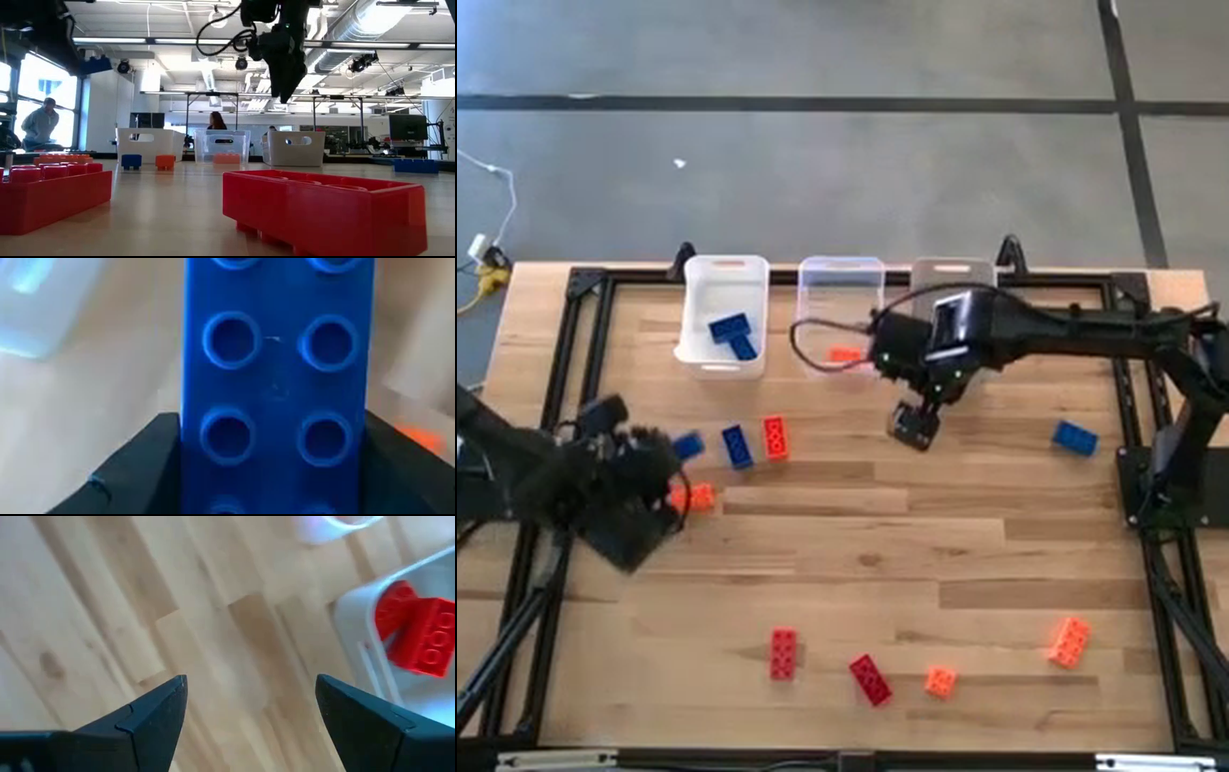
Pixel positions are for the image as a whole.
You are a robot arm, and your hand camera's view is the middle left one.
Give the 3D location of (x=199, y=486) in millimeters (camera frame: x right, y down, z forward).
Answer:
(-5, 17, 92)

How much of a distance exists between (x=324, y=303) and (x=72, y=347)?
0.838 ft

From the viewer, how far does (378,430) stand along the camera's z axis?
96 millimetres

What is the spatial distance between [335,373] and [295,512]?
0.081 ft

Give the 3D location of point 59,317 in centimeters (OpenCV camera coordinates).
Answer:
(-9.9, -4.0, 30.9)

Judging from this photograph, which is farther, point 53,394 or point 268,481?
point 53,394

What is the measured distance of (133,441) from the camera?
0.09 meters

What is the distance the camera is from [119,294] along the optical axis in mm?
315

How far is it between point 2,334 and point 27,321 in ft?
0.05

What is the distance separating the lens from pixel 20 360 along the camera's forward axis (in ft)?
1.08

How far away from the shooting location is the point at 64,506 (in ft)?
0.22

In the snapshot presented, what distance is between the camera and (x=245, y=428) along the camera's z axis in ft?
0.30

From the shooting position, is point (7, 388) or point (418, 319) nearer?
point (418, 319)

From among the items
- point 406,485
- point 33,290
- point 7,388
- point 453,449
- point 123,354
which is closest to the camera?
point 406,485

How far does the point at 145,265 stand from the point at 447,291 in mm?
168

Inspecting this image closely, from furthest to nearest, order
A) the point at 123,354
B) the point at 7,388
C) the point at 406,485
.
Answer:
1. the point at 7,388
2. the point at 123,354
3. the point at 406,485

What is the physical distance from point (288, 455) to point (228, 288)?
0.03 meters

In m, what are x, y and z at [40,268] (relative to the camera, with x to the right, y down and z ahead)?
(-0.100, -0.063, 0.277)

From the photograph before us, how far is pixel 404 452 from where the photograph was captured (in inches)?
3.48

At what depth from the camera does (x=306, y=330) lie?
0.286 feet

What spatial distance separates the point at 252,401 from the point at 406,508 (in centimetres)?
2.9

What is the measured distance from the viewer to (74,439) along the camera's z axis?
0.30 meters

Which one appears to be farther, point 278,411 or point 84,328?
point 84,328
